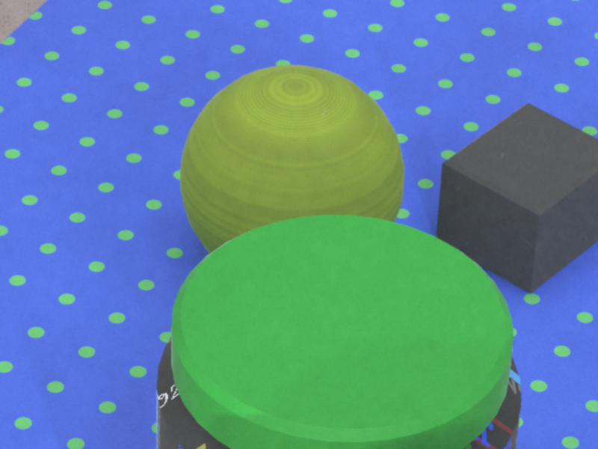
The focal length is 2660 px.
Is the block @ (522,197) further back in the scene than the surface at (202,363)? yes
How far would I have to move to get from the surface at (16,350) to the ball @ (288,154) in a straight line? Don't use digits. ninety-nine millimetres
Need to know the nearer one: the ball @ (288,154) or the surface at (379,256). the surface at (379,256)
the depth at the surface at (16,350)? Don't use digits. seven hundred seventy-seven millimetres
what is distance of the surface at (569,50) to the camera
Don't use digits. nine hundred four millimetres
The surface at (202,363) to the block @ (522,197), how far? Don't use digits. two hundred thirty-two millimetres
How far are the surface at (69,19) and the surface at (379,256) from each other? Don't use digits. three hundred twenty-seven millimetres
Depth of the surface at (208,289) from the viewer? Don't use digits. five hundred ninety-five millimetres
